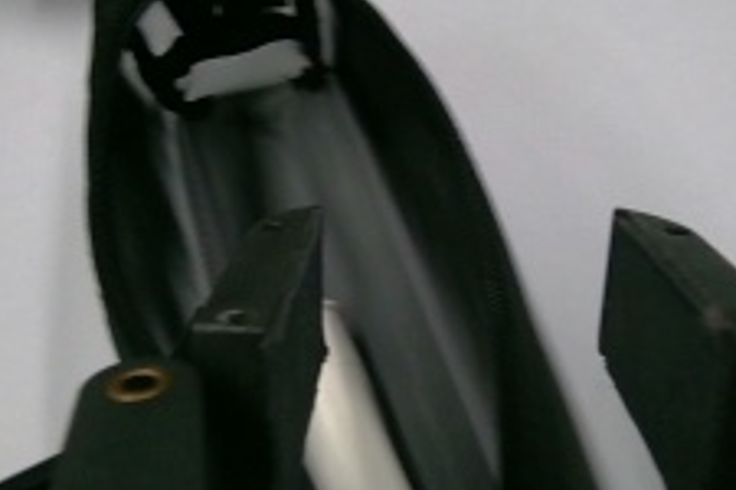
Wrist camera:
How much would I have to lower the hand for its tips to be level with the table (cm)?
9.3 centimetres

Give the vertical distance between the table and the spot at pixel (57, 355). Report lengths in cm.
0.0 centimetres

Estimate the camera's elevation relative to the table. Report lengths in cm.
19.2 centimetres

